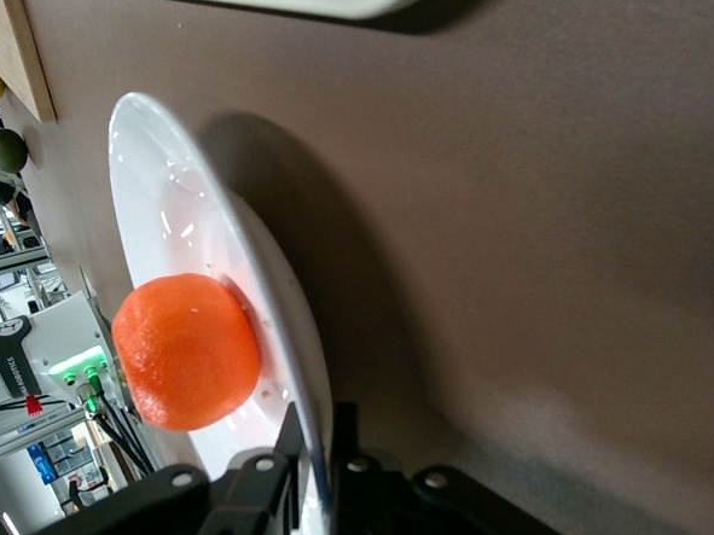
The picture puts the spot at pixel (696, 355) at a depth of 8.4cm.
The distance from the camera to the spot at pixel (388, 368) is 15.8cm.
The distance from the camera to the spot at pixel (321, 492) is 12.4cm.
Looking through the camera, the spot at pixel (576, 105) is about 8.6cm away.
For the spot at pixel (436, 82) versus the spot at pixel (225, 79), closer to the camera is the spot at pixel (436, 82).
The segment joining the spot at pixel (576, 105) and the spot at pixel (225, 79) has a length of 14.4cm.
